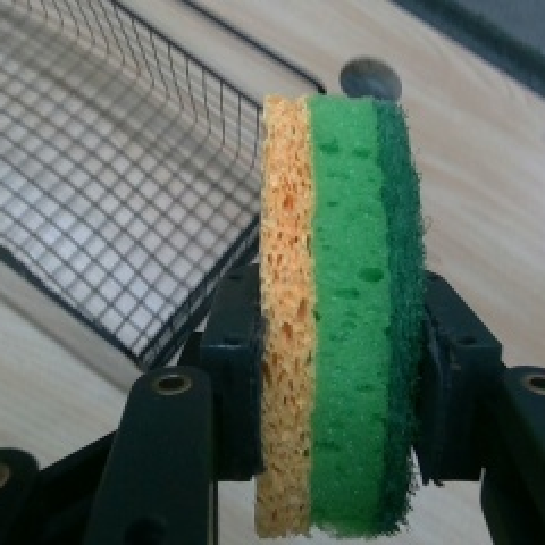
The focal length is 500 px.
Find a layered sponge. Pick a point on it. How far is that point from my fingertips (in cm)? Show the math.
Where the fingertips would meet: at (326, 300), depth ≈ 11.2 cm
Layered sponge: at (339, 266), depth ≈ 7.9 cm
Ahead = object depth − fingertip depth = 7.9 − 11.2 = -3.3 cm
Right of the fingertips ≈ -0.1 cm
Down from the fingertips ≈ -0.7 cm
Total distance = √(ahead² + right² + down²) = √((-3.3)² + (-0.1)² + (-0.7)²) = 3.4 cm
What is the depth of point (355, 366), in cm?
7.8
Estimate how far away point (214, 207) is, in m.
0.320
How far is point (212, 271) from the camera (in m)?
0.306
